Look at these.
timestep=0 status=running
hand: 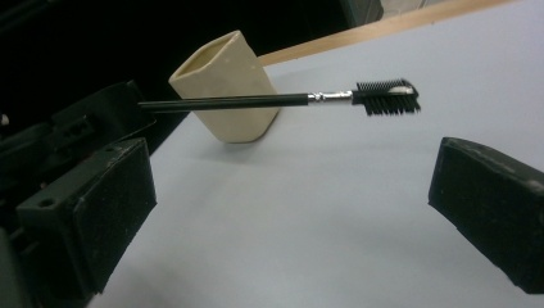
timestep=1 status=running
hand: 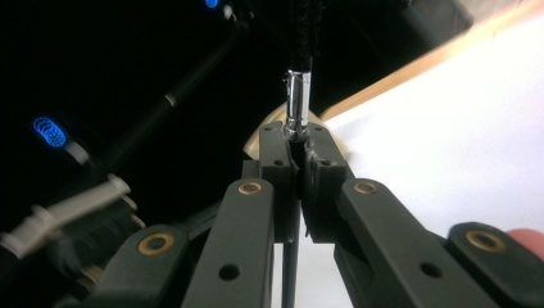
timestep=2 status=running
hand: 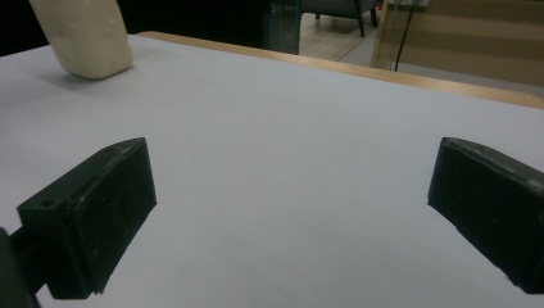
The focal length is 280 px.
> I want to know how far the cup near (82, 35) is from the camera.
357 mm.
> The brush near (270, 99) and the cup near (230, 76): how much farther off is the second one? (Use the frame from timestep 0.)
About 85 mm further away.
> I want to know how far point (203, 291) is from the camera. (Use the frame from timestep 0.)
222 mm from the camera.
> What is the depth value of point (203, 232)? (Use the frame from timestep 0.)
The camera is 272 mm from point (203, 232).
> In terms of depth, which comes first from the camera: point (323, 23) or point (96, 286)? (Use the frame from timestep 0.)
Going with point (96, 286).
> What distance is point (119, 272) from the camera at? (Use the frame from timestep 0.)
Roughly 297 mm from the viewpoint.
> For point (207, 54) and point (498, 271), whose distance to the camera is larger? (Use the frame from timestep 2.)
I'd go with point (207, 54).
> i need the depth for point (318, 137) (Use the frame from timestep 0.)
The depth is 286 mm.
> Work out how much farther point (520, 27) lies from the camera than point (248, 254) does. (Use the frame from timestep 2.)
It's 981 mm farther away.
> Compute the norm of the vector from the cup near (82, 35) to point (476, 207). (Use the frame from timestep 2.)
Best guess: 443 mm.
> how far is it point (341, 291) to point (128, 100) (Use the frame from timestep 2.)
I get 324 mm.
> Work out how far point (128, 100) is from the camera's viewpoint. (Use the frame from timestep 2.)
The depth is 348 mm.
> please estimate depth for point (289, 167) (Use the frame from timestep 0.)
I'd say 276 mm.
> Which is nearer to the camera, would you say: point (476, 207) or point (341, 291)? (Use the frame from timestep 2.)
Point (476, 207) is the nearer one.
